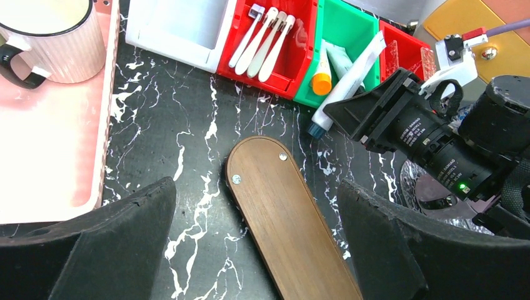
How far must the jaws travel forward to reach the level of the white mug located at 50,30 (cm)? 16.3
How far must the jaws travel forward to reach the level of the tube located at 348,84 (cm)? 24.1
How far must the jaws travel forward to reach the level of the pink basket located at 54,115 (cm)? 14.7
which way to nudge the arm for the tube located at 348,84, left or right right
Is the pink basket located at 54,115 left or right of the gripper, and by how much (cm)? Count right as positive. -23.5
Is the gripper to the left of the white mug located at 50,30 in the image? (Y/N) N
